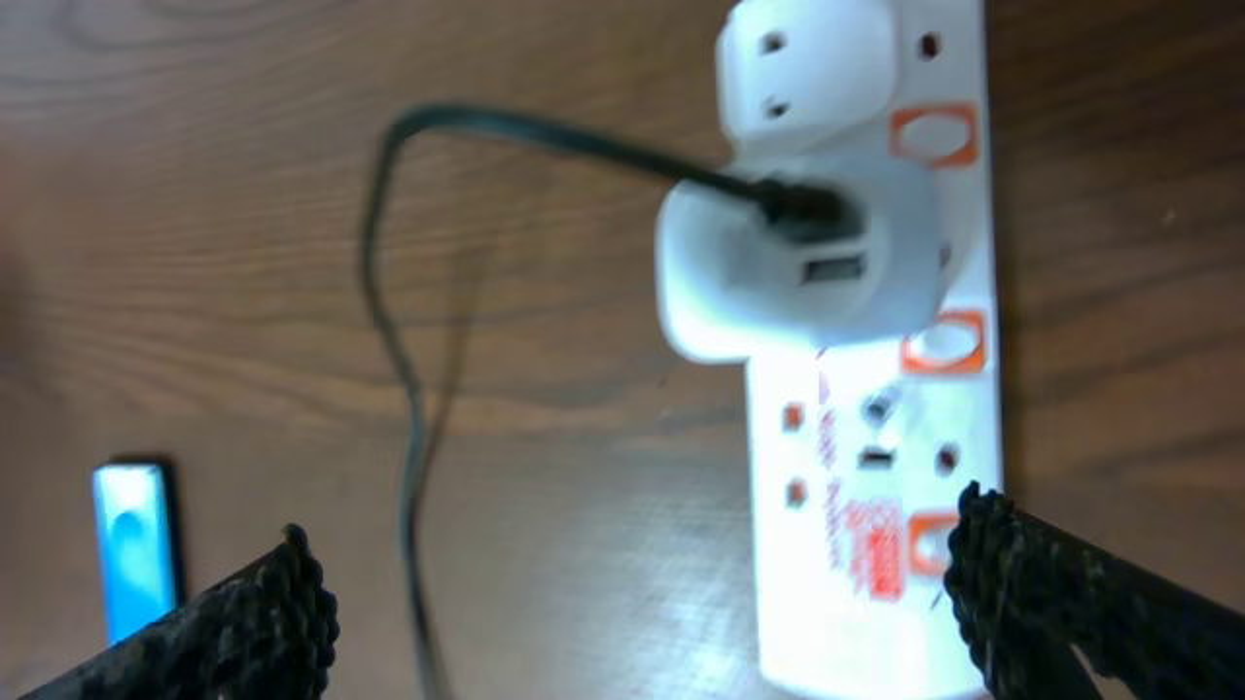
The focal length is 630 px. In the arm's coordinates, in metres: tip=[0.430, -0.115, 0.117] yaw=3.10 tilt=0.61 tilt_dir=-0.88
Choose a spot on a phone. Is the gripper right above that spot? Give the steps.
Phone: pixel (137, 527)
Going straight down, the gripper lands at: (762, 469)
Error right in the image ~ -0.373 m
Error up in the image ~ -0.072 m
Image right, in the arm's axes = (cos(yaw), sin(yaw)) = (cos(3.10), sin(3.10)) = (-0.999, 0.042)
Image up, in the arm's axes = (-sin(yaw), cos(yaw)) = (-0.042, -0.999)
Move = error right * image right + error up * image up = -0.373 * (-0.999, 0.042) + (-0.072) * (-0.042, -0.999) = (0.376, 0.056) m
Target = tip + move = (0.430, -0.115) + (0.376, 0.056) = (0.806, -0.059) m
Distance to move = sqrt(0.376**2 + 0.056**2) = 0.380 m
Lined up (within 0.02 m)? 0.380 >= 0.02, so no
